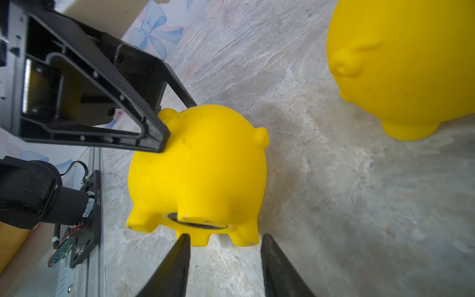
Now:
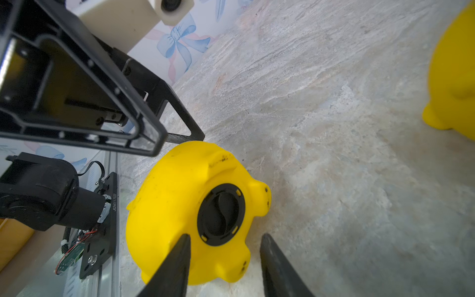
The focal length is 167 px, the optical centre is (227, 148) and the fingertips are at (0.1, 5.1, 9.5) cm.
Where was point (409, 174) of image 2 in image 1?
[325, 143]
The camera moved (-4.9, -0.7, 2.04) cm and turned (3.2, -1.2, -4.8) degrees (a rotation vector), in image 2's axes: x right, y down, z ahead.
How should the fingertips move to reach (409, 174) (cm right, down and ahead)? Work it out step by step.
Same point in image 1: (325, 143)
Lens distortion: small
Corrected for the turn = (325, 143) rotated by (-3.2, 1.2, 4.8) degrees = (330, 161)
Shift in x = 330 − 409 = -79 px
Pixels from centre = 330 − 227 = 103 px
Depth = (focal length × move right − pixels from centre × move ahead) ÷ shift = (167 × (-4.9) − 103 × 2.04) ÷ (-79) = (-818.3 − 210.12) ÷ (-79) = -1028.42 ÷ (-79) = 13.0 cm
Right of the camera ≈ 14.3 cm
Down from the camera ≈ 1.9 cm
Offset = (right, down, depth) − fingertips = (14.3, 1.9, 13.0) − (0.1, 5.1, 9.5) = (14.2, -3.2, 3.5) cm
Is that point where the fingertips would close? no
